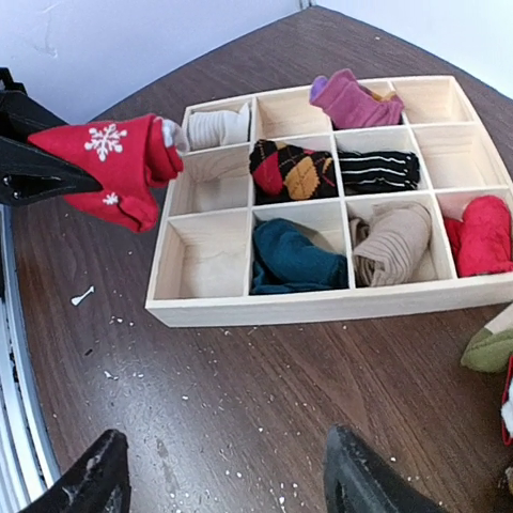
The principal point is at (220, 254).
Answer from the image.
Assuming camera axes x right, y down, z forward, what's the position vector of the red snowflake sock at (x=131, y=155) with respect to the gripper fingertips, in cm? -4.9, -10.8, 9.5
